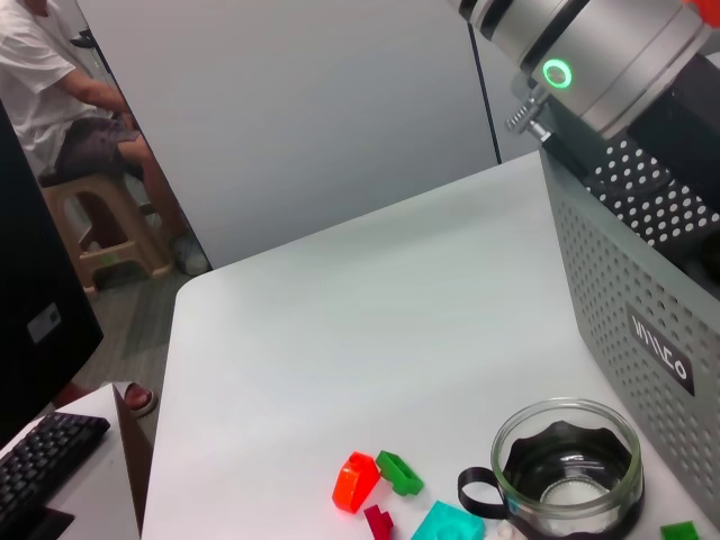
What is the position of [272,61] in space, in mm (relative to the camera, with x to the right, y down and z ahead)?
(-102, -232, 743)

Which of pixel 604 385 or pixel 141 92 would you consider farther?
pixel 141 92

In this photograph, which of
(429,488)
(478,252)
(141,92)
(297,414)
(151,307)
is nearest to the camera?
(429,488)

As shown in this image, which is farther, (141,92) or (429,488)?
(141,92)

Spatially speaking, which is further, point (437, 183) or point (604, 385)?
point (437, 183)

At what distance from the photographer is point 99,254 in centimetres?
250.1

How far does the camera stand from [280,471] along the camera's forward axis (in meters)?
0.475

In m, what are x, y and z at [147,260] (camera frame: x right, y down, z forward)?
(-0.792, -0.052, 2.483)

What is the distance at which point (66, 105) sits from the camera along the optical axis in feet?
7.050

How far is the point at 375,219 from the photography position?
2.439ft

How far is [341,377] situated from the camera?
0.538 meters

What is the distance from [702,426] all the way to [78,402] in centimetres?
90.4

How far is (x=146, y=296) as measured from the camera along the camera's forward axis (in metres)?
2.404

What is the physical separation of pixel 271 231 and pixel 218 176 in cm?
9.5

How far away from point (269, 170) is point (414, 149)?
175 millimetres

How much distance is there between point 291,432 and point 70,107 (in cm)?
197.9

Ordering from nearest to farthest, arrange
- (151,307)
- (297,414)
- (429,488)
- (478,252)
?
(429,488)
(297,414)
(478,252)
(151,307)

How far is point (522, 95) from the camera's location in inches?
15.22

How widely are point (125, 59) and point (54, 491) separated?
0.530 metres

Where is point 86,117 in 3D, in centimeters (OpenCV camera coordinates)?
(-89.5, -50.2, 219.6)

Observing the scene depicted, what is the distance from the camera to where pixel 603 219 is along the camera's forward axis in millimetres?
327

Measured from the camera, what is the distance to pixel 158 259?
2.483 metres

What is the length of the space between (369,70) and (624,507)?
55.7 centimetres
